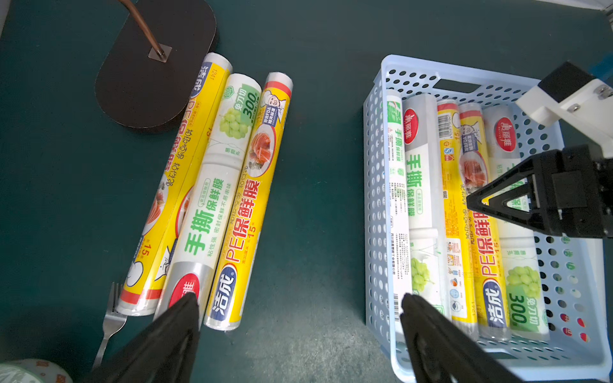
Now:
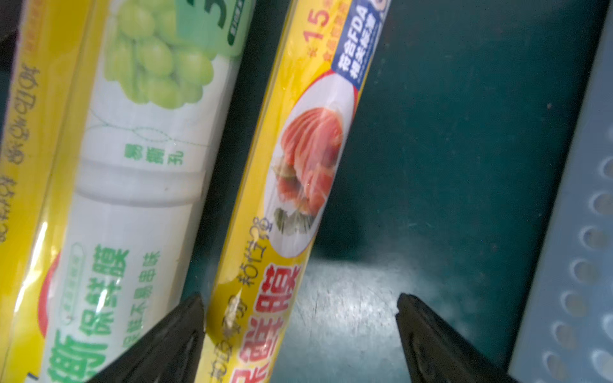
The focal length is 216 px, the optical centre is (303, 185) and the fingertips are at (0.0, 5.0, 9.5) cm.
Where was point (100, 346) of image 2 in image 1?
[211, 215]
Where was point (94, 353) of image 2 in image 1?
[209, 217]
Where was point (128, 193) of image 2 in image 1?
[225, 162]
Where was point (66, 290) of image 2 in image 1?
[201, 194]
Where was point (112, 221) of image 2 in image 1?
[220, 170]
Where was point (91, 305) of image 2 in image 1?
[211, 199]
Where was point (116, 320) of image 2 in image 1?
[217, 205]
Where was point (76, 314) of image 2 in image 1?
[205, 202]
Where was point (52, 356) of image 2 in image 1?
[194, 219]
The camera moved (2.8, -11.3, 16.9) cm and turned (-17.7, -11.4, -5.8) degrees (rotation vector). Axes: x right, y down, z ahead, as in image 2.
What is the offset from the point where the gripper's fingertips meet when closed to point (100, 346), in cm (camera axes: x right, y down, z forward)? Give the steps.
In image 1: (211, 215)
Lens distortion: small
With the camera's turn undone = (211, 215) rotated by (17.7, 11.4, 5.8) degrees = (259, 141)
Parallax in y = 141 − 346 = -205 px
Pixels from centre = 141 − 185 = -44 px
Depth = (focal length × move down − pixels from centre × move ahead) / parallax = (216 × (-11.3) − (-44) × 16.9) / (-205) = (-2440.8 − (-743.6)) / (-205) = -1697.2 / (-205) = 8.3 cm
Right of the camera ≈ -7.8 cm
Down from the camera ≈ 5.8 cm
Offset = (right, down, depth) − fingertips = (-7.8, 5.8, 8.3) − (0.0, 5.0, 9.5) = (-7.8, 0.8, -1.2) cm
Between the fingers? no
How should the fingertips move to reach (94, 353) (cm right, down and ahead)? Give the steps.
In image 1: (209, 217)
Lens distortion: small
With the camera's turn undone = (209, 217) rotated by (17.7, 11.4, 5.8) degrees = (257, 143)
Parallax in y = 143 − 353 = -210 px
Pixels from centre = 143 − 185 = -42 px
Depth = (focal length × move down − pixels from centre × move ahead) / parallax = (216 × (-11.3) − (-42) × 16.9) / (-210) = (-2440.8 − (-709.8)) / (-210) = -1731 / (-210) = 8.2 cm
Right of the camera ≈ -8.0 cm
Down from the camera ≈ 6.0 cm
Offset = (right, down, depth) − fingertips = (-8.0, 6.0, 8.2) − (0.0, 5.0, 9.5) = (-8.0, 1.0, -1.3) cm
Between the fingers? no
